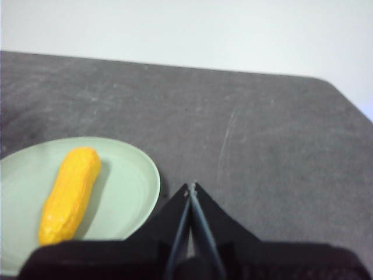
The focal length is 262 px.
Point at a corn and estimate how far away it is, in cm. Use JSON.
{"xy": [70, 195], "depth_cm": 25.8}
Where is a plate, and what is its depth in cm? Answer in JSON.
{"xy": [137, 193], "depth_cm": 31.1}
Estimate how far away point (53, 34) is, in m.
0.751
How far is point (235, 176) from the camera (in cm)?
35.6
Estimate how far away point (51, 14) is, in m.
0.725
